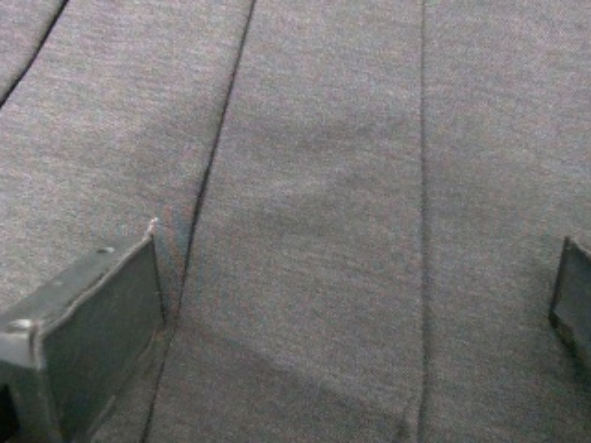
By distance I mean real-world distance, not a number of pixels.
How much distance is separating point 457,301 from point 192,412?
6.2cm

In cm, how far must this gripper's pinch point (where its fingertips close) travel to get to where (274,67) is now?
6.3

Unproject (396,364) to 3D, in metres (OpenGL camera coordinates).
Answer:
(0.022, -0.031, -0.084)

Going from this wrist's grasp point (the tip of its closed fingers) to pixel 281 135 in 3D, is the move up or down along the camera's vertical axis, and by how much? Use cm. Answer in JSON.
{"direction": "up", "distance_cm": 3.2}

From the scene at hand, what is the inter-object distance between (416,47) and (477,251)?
0.08 m

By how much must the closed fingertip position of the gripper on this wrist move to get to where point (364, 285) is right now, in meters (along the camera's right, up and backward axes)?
(0.001, -0.006, 0.019)

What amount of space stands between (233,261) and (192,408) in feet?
0.11

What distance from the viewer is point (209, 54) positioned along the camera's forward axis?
129mm

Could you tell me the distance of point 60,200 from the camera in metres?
0.10

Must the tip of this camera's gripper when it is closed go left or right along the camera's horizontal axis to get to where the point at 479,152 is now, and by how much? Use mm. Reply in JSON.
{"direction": "right", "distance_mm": 36}

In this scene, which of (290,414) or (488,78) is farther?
(488,78)

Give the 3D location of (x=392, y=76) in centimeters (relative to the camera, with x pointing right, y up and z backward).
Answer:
(3.1, 4.6, -12.5)

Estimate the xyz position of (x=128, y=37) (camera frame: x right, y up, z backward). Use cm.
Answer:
(-5.6, 6.2, -13.7)

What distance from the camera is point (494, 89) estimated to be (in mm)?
122

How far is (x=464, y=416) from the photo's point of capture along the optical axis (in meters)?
0.08

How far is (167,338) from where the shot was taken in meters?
0.09

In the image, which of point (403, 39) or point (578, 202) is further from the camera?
point (403, 39)

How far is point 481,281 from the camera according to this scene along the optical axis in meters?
0.09

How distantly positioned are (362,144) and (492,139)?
3.7cm

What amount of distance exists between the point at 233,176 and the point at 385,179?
3.9cm

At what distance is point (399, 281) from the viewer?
0.09 meters

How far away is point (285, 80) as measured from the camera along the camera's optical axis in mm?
124

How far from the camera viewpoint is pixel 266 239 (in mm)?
98

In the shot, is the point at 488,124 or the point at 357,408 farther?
the point at 488,124

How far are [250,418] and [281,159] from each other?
0.202ft
